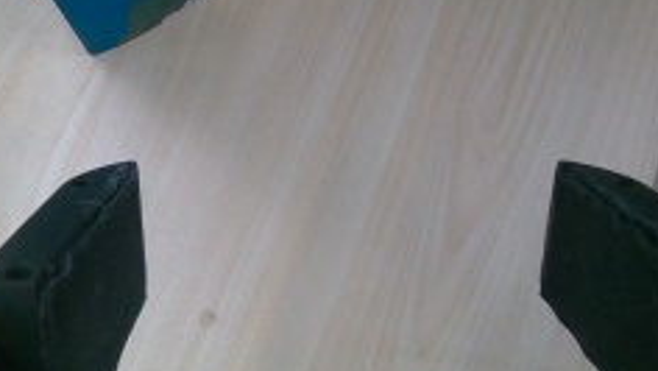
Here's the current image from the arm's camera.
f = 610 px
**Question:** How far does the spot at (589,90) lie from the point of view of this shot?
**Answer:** Around 0.267 m

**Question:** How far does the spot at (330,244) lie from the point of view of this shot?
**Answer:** Around 0.241 m

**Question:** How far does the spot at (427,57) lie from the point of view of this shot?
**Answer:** Around 0.259 m

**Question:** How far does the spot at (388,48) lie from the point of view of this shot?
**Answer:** Around 0.257 m

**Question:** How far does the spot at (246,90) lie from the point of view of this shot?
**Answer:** Around 0.245 m

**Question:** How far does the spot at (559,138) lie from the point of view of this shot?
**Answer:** Around 0.262 m

